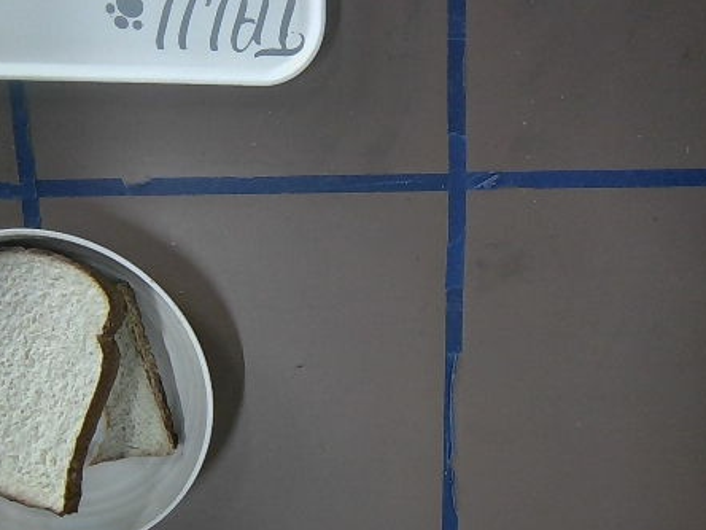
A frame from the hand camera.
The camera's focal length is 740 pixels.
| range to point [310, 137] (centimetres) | 41.8 |
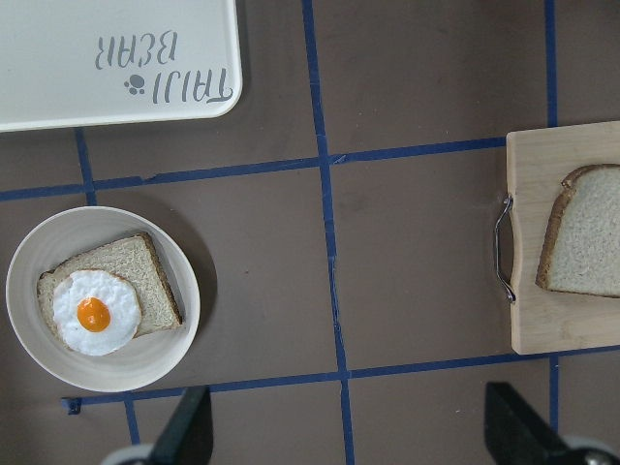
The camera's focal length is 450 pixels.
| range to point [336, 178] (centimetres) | 46.8 |
